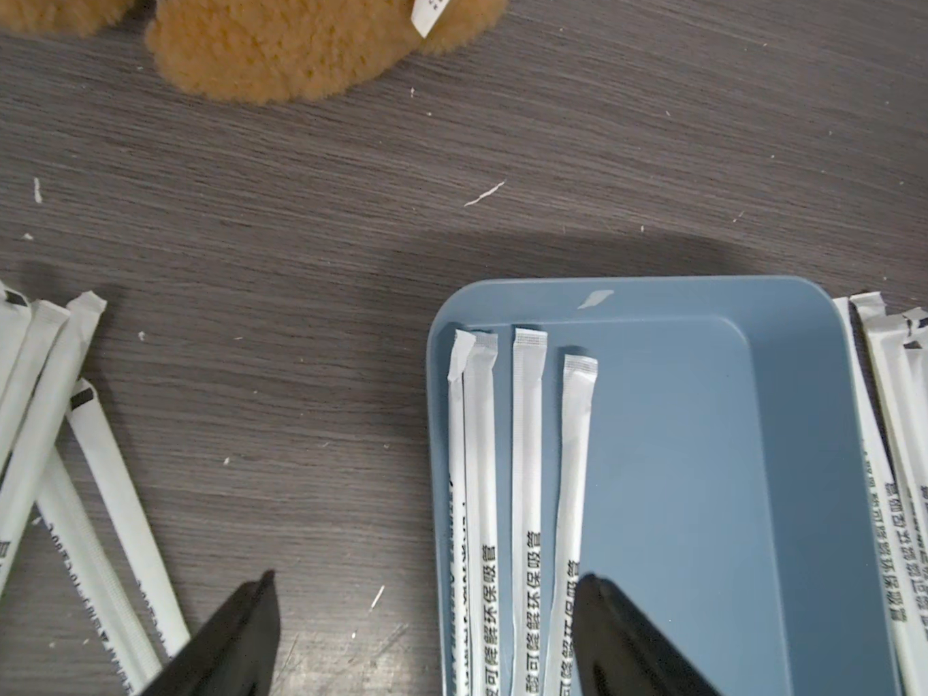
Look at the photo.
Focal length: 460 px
What lateral offset do the fingertips have to make up to be aligned with the shallow blue-grey plastic tray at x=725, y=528? -> Right by 14.8 cm.
how far till the fingertips are even with the shallow blue-grey plastic tray -> 9.5 cm.
